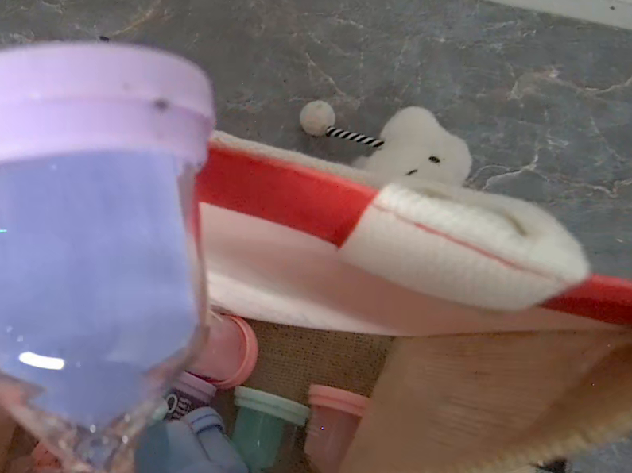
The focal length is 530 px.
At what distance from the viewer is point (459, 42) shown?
16.79 inches

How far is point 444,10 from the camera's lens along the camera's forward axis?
43.2 cm

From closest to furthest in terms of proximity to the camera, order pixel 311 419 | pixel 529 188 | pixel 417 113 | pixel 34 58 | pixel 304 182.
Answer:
pixel 34 58, pixel 304 182, pixel 311 419, pixel 417 113, pixel 529 188

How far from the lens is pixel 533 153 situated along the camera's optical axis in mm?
410

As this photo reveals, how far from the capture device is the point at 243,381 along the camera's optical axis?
0.31 m

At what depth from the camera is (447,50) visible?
423 millimetres

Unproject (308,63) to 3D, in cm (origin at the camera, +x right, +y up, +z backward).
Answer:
(-1.0, 11.4, -40.4)

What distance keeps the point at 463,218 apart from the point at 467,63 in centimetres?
33.7

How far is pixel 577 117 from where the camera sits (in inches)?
16.62

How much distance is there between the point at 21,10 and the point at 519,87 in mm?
362

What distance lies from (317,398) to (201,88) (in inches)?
10.12

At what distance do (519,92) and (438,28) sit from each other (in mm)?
67

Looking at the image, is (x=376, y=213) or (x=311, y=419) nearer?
(x=376, y=213)

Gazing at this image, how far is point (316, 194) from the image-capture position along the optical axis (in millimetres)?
109

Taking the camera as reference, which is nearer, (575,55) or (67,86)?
(67,86)

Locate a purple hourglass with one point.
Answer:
[79,263]

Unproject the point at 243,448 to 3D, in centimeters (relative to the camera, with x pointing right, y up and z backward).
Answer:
(-4.1, -11.2, -29.8)

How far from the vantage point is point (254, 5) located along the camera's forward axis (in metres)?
0.41
